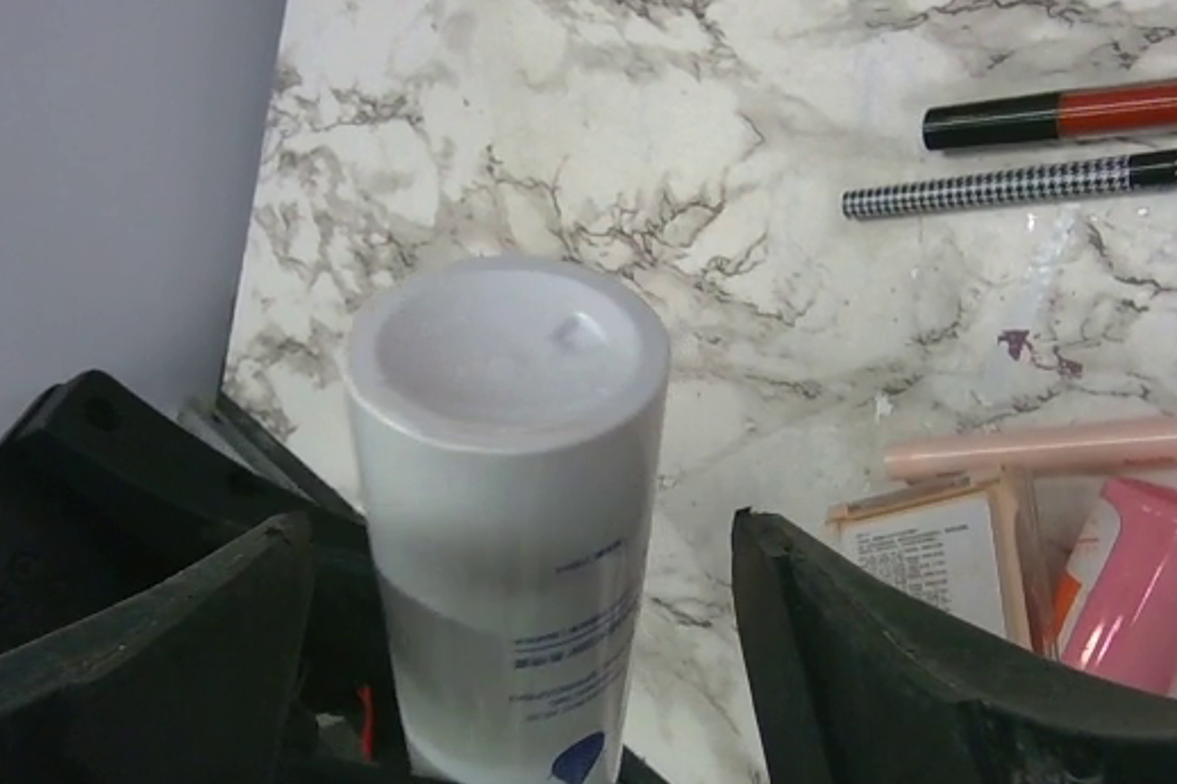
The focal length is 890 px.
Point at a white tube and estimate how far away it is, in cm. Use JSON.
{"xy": [503, 376], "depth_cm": 11.7}
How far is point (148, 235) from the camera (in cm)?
64.1
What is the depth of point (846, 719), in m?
0.10
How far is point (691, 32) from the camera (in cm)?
34.9
